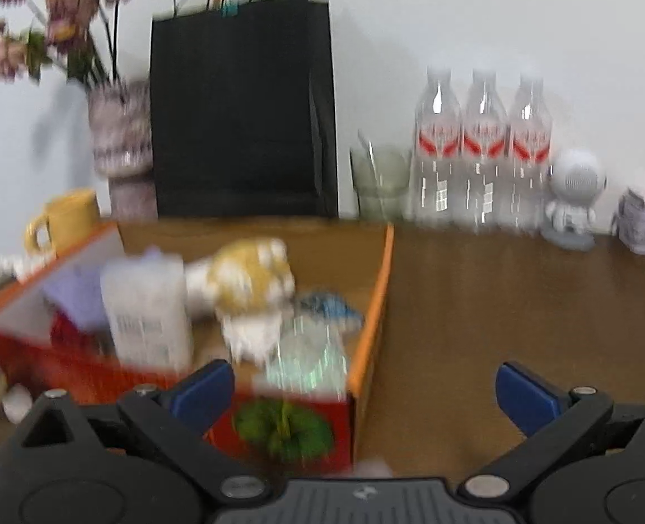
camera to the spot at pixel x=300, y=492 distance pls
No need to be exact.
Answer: 55 mm
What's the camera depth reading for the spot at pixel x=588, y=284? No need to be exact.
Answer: 410 mm
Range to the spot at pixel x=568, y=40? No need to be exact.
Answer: 452 mm
